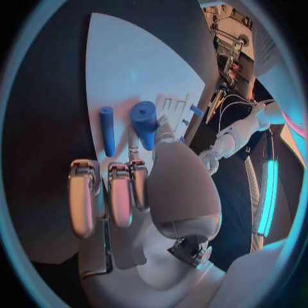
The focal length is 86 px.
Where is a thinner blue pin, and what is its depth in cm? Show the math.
Pixel: (107, 130)
Endpoints: (105, 107), (109, 156)
Size in the image = √((109 - 105)² + (156 - 107)²) = 49 px
Real size ≈ 4.7 cm
Depth = focal length · real size / size in the image = 86 · 4.7 / 49 = 8.2 cm
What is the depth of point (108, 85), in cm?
7.2
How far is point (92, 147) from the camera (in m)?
0.10
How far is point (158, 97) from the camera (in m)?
0.13
